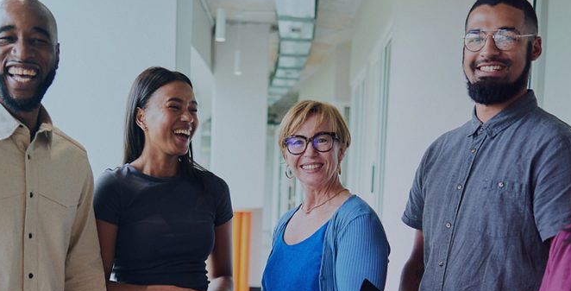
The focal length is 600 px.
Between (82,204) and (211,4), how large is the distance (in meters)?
6.62

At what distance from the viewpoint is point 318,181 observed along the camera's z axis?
183 cm

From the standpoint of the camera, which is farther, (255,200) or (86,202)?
(255,200)

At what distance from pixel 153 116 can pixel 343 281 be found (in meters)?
0.86

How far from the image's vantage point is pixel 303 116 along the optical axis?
1.84 meters

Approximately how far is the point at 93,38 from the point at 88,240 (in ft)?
4.91

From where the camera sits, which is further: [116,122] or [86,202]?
[116,122]

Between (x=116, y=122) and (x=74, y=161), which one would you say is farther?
(x=116, y=122)

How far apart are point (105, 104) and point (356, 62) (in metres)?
5.21

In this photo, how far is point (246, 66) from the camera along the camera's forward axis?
8.79 metres

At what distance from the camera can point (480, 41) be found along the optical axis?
1.65 metres

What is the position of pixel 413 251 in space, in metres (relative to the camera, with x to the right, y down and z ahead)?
(0.41, 0.34, 1.93)

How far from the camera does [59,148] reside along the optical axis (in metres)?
1.77

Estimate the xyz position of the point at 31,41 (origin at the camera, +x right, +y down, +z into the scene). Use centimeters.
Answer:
(-71, -29, 168)

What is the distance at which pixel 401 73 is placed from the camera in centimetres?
395

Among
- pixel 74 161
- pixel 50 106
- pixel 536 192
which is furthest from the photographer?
pixel 50 106

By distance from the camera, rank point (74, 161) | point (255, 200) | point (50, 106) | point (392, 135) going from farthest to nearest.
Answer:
point (255, 200)
point (392, 135)
point (50, 106)
point (74, 161)

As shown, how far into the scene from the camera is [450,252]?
1630 mm

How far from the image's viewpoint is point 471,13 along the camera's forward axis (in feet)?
5.59

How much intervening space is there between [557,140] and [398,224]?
2472mm

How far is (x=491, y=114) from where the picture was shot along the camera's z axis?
5.55 feet

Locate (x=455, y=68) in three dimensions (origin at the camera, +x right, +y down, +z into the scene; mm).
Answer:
(974, -437, 3555)

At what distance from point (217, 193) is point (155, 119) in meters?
0.35
